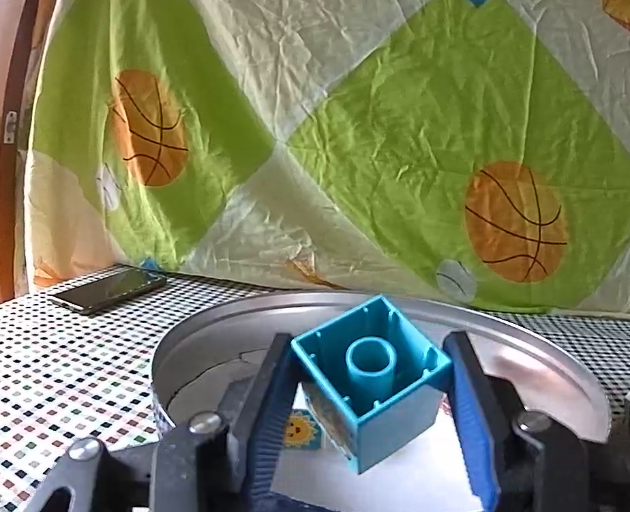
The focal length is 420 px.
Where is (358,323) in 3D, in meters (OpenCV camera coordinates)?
(0.012, 0.019, 0.118)

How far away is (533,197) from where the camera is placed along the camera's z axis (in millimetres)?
480

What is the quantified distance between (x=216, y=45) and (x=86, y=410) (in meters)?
0.47

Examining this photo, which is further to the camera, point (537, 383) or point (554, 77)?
point (554, 77)

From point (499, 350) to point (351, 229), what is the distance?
280mm

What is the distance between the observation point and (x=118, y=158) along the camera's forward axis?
54.0 centimetres

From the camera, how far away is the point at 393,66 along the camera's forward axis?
1.544ft

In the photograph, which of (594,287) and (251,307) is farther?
(594,287)

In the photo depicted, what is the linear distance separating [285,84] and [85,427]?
1.441 ft

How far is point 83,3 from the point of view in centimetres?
49.4

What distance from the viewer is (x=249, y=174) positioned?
1.772 ft

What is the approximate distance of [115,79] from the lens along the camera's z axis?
20.02 inches

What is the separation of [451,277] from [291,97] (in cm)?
31.6

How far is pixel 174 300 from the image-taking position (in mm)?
486

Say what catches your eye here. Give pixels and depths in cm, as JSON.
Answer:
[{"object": "open round cookie tin", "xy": [551, 365], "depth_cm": 25.4}, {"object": "teal building block", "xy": [374, 385], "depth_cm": 10.6}, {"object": "dark phone", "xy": [108, 291], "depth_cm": 45.9}, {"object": "white picture cube", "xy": [299, 431], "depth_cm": 23.1}]

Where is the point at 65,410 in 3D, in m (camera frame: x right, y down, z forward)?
(-0.174, 0.106, 0.236)

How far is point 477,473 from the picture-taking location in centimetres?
7.4

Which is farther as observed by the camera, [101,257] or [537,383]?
[101,257]
